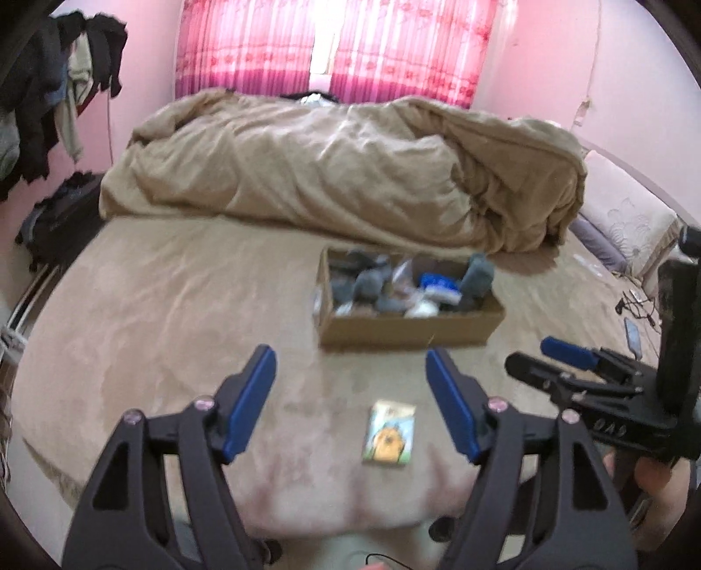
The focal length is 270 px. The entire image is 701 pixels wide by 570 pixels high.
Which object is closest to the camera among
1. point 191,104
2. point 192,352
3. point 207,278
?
point 192,352

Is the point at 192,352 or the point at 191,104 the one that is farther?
the point at 191,104

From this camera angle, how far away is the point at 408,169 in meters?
0.46

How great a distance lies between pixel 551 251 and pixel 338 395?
876mm

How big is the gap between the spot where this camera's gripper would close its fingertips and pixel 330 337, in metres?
0.18

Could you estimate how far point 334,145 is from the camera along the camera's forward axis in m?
0.48

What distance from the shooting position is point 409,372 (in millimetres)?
313

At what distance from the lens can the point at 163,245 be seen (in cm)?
40.6

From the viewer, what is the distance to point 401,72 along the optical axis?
6.633ft

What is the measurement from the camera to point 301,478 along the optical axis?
207 millimetres

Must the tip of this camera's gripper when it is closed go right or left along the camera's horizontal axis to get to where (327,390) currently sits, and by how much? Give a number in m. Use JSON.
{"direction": "left", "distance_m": 0.023}

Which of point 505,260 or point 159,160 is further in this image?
point 505,260

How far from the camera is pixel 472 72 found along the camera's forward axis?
2.02m

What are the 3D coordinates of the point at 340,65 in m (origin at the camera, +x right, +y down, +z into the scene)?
(-0.073, -2.053, 1.930)

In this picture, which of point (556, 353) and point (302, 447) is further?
point (302, 447)

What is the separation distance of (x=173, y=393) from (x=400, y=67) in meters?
2.94

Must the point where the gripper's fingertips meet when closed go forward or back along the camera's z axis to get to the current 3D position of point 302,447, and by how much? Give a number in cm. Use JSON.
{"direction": "forward", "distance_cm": 9.9}

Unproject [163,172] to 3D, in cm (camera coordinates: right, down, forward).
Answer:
(-38.5, -23.1, 42.9)

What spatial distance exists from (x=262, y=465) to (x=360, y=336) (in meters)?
0.18

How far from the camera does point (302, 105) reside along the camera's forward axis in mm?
670

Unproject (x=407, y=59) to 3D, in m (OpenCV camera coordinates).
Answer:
(0.585, -2.206, 1.925)

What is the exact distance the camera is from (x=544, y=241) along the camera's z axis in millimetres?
774

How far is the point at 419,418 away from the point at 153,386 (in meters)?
0.31

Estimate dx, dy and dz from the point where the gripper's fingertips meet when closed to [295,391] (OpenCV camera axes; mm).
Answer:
(-57, 82, 142)

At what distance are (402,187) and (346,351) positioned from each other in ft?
1.03

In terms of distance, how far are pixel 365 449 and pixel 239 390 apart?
0.686 feet

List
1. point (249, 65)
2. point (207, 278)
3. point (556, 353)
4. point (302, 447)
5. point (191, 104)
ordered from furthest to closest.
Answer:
point (249, 65)
point (191, 104)
point (207, 278)
point (302, 447)
point (556, 353)
